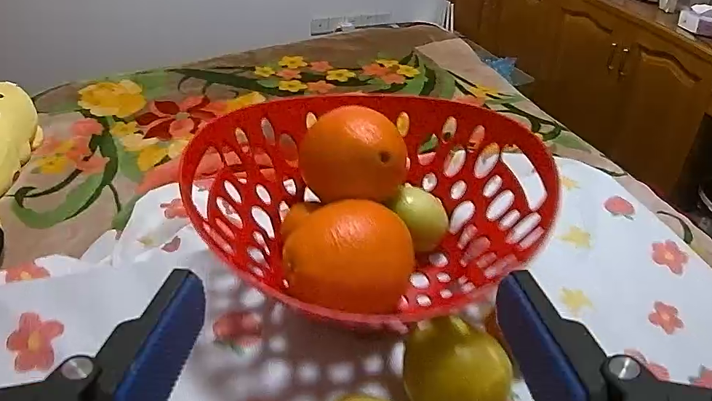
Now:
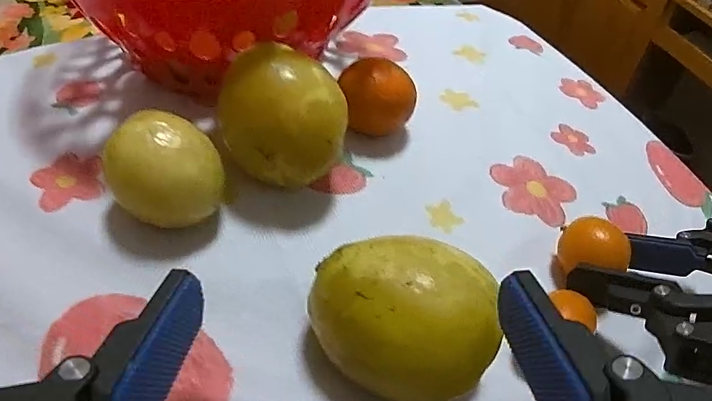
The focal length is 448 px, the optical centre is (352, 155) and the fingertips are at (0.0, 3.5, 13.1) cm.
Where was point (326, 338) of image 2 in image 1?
out of view
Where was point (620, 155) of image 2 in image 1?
[702, 322]
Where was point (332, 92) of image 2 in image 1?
[505, 368]
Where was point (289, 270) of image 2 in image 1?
out of view
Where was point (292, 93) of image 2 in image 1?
[479, 379]
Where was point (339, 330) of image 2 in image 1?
out of view
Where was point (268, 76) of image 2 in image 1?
[456, 366]
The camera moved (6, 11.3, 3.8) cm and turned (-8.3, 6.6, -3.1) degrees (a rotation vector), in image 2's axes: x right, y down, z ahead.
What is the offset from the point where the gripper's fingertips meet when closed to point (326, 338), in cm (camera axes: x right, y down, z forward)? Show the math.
In image 1: out of view, so can't triangulate
Depth by eye ≈ 13.7 cm
Right of the camera ≈ -0.9 cm
Down from the camera ≈ 5.9 cm
Offset = (right, down, depth) − fingertips = (-0.9, 5.9, 13.7) − (0.0, 3.5, 13.1) = (-0.9, 2.4, 0.6) cm
Is that point where the fingertips would close? no
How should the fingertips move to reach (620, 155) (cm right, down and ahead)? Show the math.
In image 1: (702, 322)
Lens distortion: too large to triangulate
Depth by eye ≈ 28.7 cm
Right of the camera ≈ 19.6 cm
Down from the camera ≈ 0.0 cm
Offset = (right, down, depth) − fingertips = (19.6, 0.0, 28.7) − (0.0, 3.5, 13.1) = (19.6, -3.5, 15.6) cm
Is that point where the fingertips would close? no
